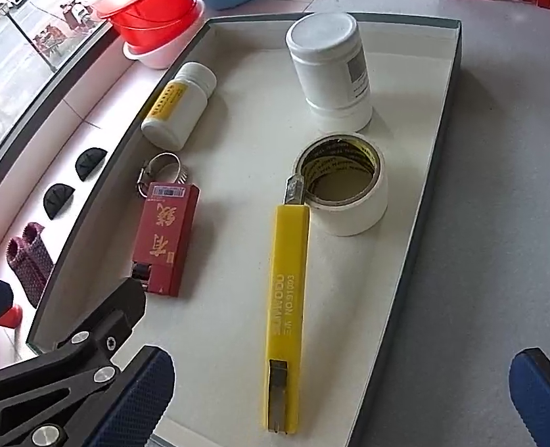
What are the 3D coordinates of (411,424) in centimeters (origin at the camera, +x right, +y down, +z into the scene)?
(6.1, 9.4, 16.3)

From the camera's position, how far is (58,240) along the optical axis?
83.3 cm

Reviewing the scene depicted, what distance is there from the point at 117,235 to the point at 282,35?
0.193m

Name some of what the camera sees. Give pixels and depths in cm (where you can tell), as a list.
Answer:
- tray [374, 343]
- yellow knife [285, 309]: 18.4 cm

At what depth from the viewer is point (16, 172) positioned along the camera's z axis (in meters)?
1.237

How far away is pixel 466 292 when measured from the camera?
0.182 meters

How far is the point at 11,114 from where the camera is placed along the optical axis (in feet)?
4.082

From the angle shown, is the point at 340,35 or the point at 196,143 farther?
the point at 196,143

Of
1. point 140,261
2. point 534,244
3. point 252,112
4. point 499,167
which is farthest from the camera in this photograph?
point 252,112

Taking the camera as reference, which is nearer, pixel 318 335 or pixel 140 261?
pixel 318 335

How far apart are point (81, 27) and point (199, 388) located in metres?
1.571

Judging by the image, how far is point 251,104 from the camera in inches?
11.22

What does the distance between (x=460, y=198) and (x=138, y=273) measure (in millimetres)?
192

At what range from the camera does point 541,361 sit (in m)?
0.084

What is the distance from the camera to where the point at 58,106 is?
4.204 ft

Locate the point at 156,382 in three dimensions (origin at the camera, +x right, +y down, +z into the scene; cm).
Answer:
(-3.3, 4.2, 10.0)

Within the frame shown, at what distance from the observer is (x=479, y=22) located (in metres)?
0.264

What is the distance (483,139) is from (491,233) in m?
0.063
